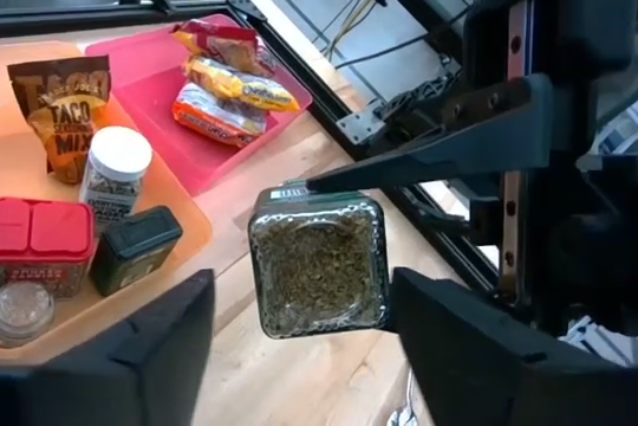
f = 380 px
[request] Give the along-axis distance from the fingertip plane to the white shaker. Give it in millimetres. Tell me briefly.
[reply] Estimated 178 millimeters.
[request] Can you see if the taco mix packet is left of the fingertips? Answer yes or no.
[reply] Yes
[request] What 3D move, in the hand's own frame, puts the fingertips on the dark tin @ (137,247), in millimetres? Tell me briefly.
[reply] Go 108 millimeters left, 63 millimeters down and 162 millimeters forward.
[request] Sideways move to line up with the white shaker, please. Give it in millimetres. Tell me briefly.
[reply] Roughly 124 millimeters left for the white shaker.
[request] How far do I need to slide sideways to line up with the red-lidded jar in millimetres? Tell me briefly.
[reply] It's 165 millimeters left.
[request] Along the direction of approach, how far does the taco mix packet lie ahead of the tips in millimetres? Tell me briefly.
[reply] About 234 millimeters.
